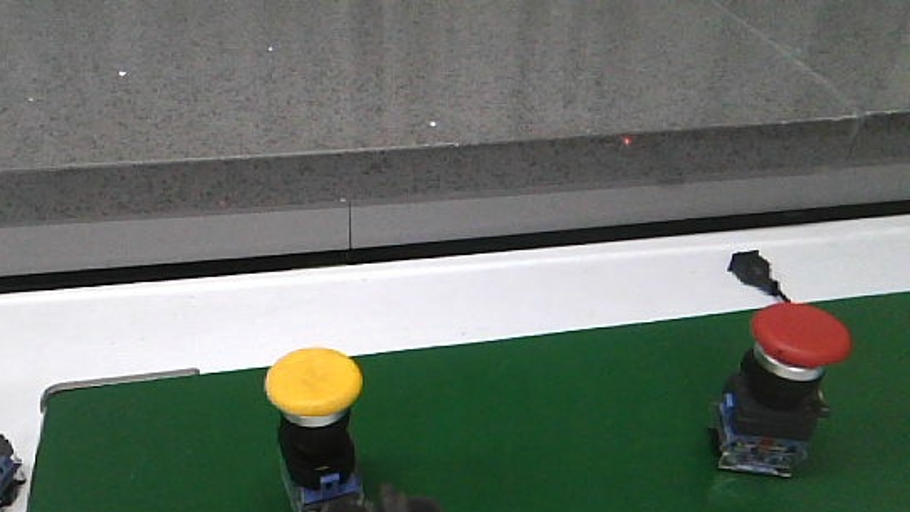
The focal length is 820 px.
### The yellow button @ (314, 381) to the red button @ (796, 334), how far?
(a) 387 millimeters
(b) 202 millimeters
(b) 202 millimeters

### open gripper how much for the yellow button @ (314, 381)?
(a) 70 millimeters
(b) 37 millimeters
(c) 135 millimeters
(b) 37 millimeters

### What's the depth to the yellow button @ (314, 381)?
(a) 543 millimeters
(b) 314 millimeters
(b) 314 millimeters

